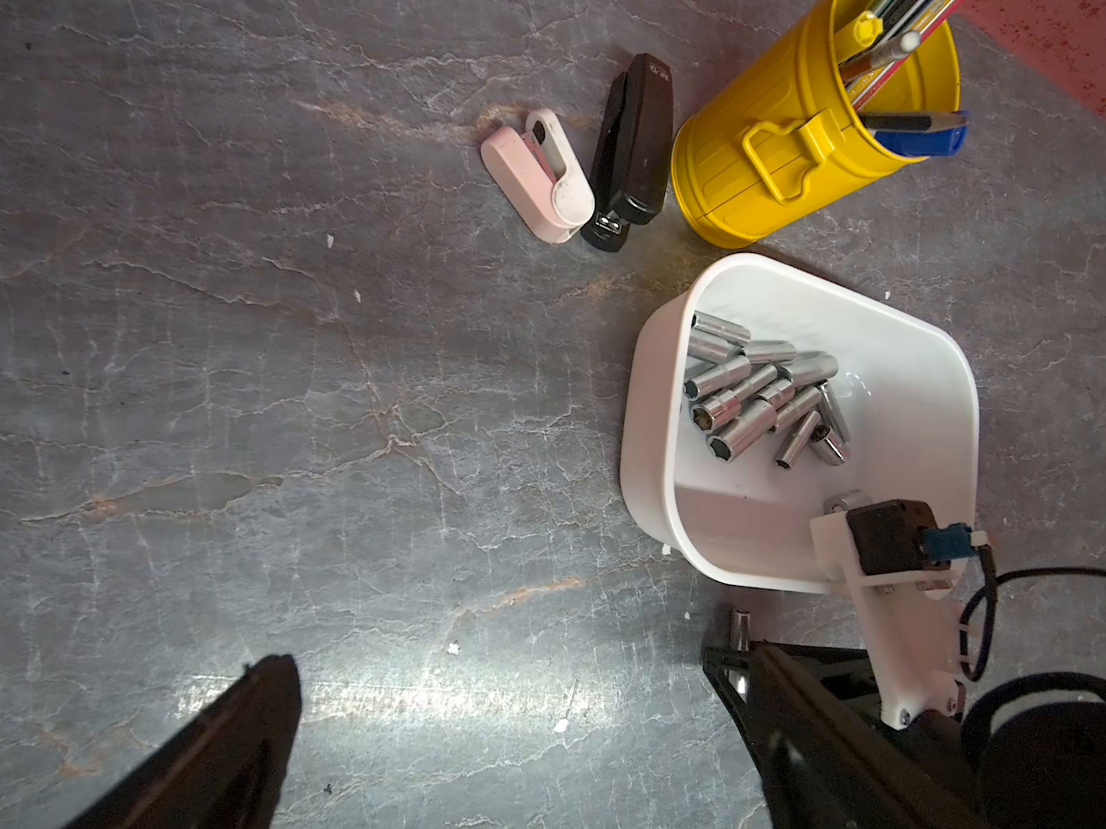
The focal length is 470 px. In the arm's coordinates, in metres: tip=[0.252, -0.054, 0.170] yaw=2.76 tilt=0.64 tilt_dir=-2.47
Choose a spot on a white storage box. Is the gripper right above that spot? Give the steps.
White storage box: at (648, 402)
Spot straight below the gripper: (414, 536)
Offset right in the picture ≈ 0.120 m
Offset up in the picture ≈ 0.068 m
Picture right, in the arm's axes = (cos(yaw), sin(yaw)) = (cos(2.76), sin(2.76)) = (-0.928, 0.372)
Picture up, in the arm's axes = (-sin(yaw), cos(yaw)) = (-0.372, -0.928)
Move = offset right × picture right + offset up × picture up = 0.120 × (-0.928, 0.372) + 0.068 × (-0.372, -0.928) = (-0.137, -0.018) m
Goal = tip + move = (0.252, -0.054) + (-0.137, -0.018) = (0.115, -0.072) m
Distance to move = √((-0.137)² + (-0.018)²) = 0.138 m
Lined up (within 0.02 m)? 0.138 ≥ 0.02, so no
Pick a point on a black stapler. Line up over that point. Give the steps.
Black stapler: at (634, 150)
Spot straight below the gripper: (414, 536)
Offset right in the picture ≈ 0.110 m
Offset up in the picture ≈ 0.197 m
Picture right, in the arm's axes = (cos(yaw), sin(yaw)) = (cos(2.76), sin(2.76)) = (-0.928, 0.372)
Picture up, in the arm's axes = (-sin(yaw), cos(yaw)) = (-0.372, -0.928)
Move = offset right × picture right + offset up × picture up = 0.110 × (-0.928, 0.372) + 0.197 × (-0.372, -0.928) = (-0.175, -0.142) m
Goal = tip + move = (0.252, -0.054) + (-0.175, -0.142) = (0.077, -0.196) m
Distance to move = √((-0.175)² + (-0.142)²) = 0.225 m
Already lined up (within 0.02 m)? 0.225 ≥ 0.02, so no
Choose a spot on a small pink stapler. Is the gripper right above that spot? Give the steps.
Small pink stapler: at (537, 181)
Spot straight below the gripper: (414, 536)
Offset right in the picture ≈ 0.061 m
Offset up in the picture ≈ 0.182 m
Picture right, in the arm's axes = (cos(yaw), sin(yaw)) = (cos(2.76), sin(2.76)) = (-0.928, 0.372)
Picture up, in the arm's axes = (-sin(yaw), cos(yaw)) = (-0.372, -0.928)
Move = offset right × picture right + offset up × picture up = 0.061 × (-0.928, 0.372) + 0.182 × (-0.372, -0.928) = (-0.124, -0.146) m
Goal = tip + move = (0.252, -0.054) + (-0.124, -0.146) = (0.128, -0.200) m
Distance to move = √((-0.124)² + (-0.146)²) = 0.192 m
Lined up (within 0.02 m)? 0.192 ≥ 0.02, so no
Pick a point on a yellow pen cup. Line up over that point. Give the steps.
Yellow pen cup: at (782, 157)
Spot straight below the gripper: (414, 536)
Offset right in the picture ≈ 0.181 m
Offset up in the picture ≈ 0.189 m
Picture right, in the arm's axes = (cos(yaw), sin(yaw)) = (cos(2.76), sin(2.76)) = (-0.928, 0.372)
Picture up, in the arm's axes = (-sin(yaw), cos(yaw)) = (-0.372, -0.928)
Move = offset right × picture right + offset up × picture up = 0.181 × (-0.928, 0.372) + 0.189 × (-0.372, -0.928) = (-0.238, -0.108) m
Goal = tip + move = (0.252, -0.054) + (-0.238, -0.108) = (0.014, -0.162) m
Distance to move = √((-0.238)² + (-0.108)²) = 0.261 m
Already lined up (within 0.02 m)? 0.261 ≥ 0.02, so no
